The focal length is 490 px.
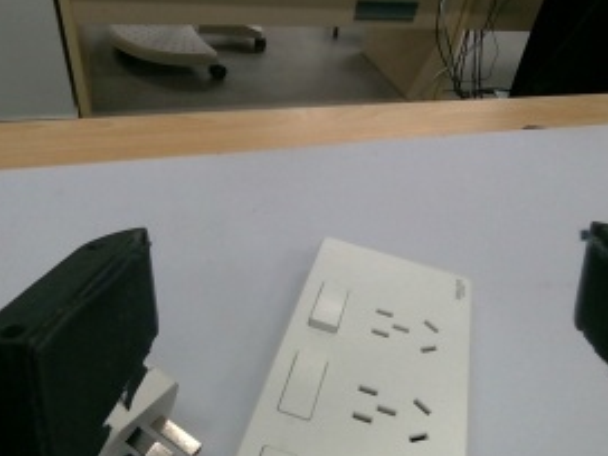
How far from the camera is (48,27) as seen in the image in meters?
1.134

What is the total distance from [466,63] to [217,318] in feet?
5.593

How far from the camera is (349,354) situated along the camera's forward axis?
217mm

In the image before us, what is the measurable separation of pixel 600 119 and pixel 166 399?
56.2 centimetres

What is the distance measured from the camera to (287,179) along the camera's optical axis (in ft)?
1.143

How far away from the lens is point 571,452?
0.726ft

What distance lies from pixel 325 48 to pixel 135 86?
0.880 metres

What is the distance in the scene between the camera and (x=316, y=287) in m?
0.245

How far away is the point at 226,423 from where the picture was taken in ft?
0.694

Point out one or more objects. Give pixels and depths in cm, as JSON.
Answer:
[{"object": "power strip", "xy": [367, 381], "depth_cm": 20.8}, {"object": "white plug", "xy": [144, 439], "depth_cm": 17.5}]

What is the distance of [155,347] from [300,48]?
6.706ft

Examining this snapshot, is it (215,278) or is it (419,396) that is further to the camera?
(215,278)

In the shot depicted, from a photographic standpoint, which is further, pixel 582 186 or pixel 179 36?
pixel 179 36

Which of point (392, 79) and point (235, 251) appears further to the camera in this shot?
point (392, 79)

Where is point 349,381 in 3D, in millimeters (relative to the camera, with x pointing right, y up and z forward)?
(20, -65, 207)

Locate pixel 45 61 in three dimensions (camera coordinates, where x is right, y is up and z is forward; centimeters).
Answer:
(-62.8, 40.6, 118.2)

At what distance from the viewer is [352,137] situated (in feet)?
1.443

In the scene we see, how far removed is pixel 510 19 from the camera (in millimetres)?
1627
